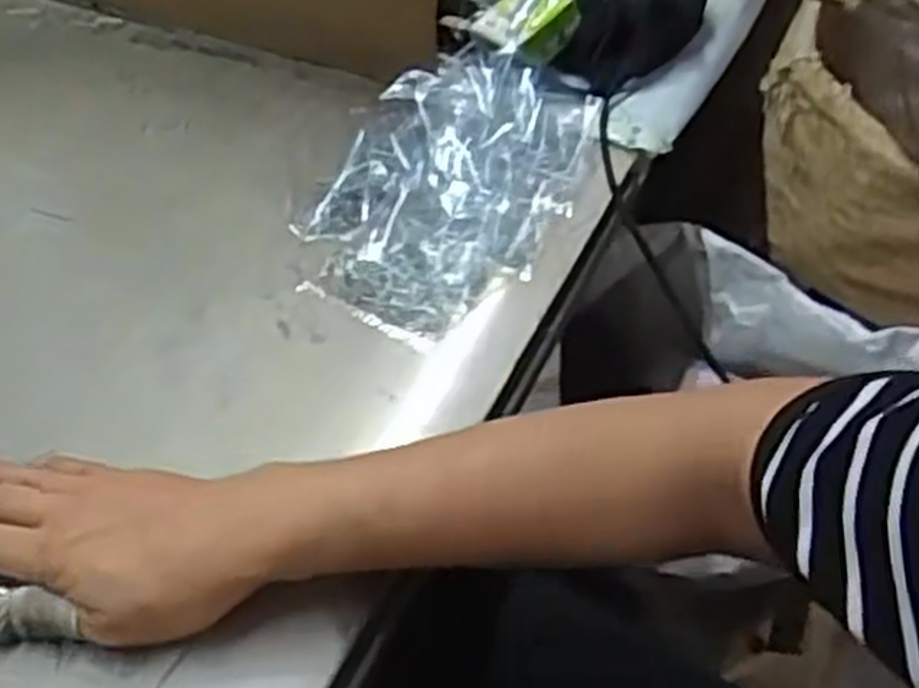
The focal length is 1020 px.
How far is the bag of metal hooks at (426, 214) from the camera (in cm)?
67.6
